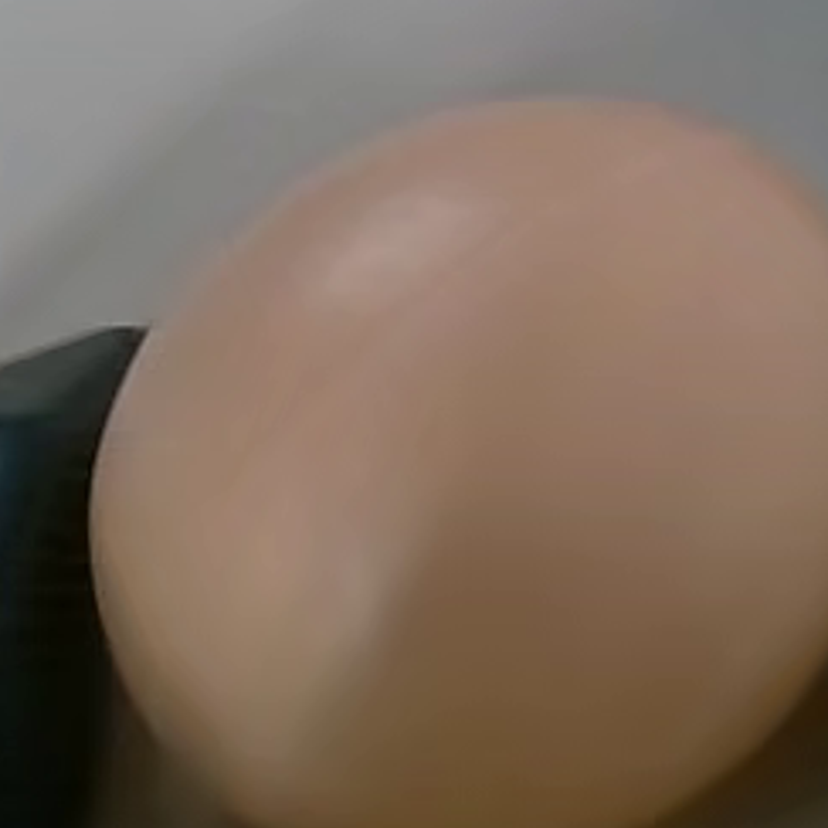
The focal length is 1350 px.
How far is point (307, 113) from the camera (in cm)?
12.7
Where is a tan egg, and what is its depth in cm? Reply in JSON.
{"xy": [493, 500], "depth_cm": 6.8}
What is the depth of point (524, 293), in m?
0.072
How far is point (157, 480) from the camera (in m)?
0.074
